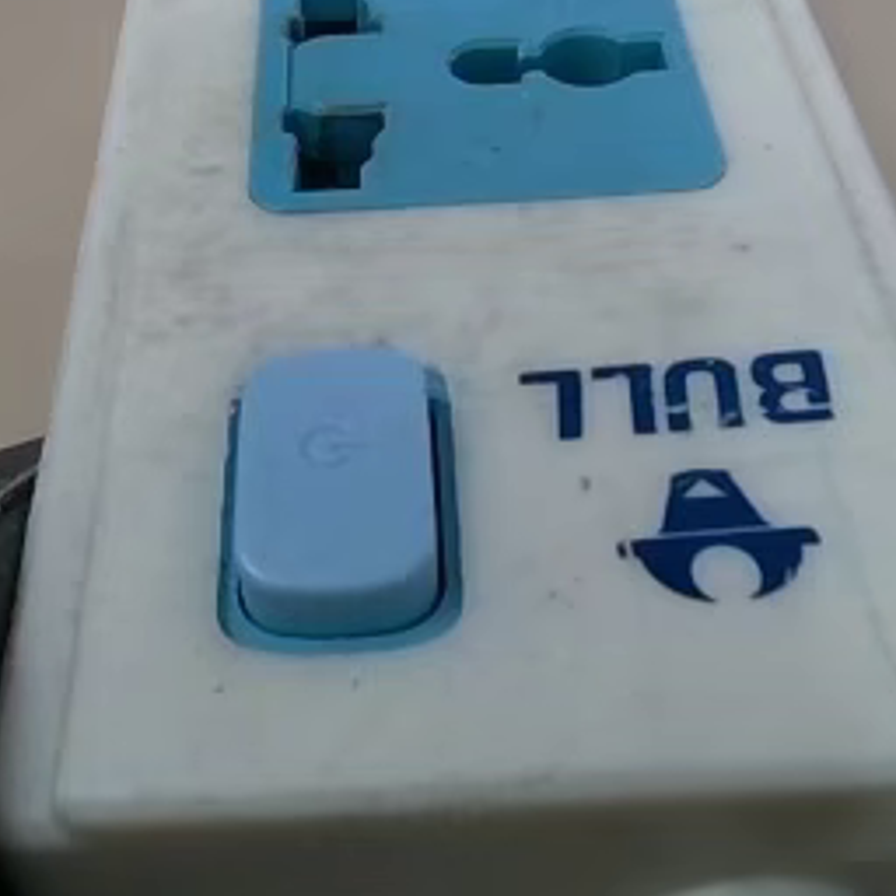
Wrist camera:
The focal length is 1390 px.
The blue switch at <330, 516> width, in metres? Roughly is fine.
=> Around 0.01 metres across.
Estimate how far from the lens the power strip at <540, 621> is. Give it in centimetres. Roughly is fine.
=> Its depth is about 7 centimetres.
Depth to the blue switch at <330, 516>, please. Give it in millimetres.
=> 71 millimetres, roughly.
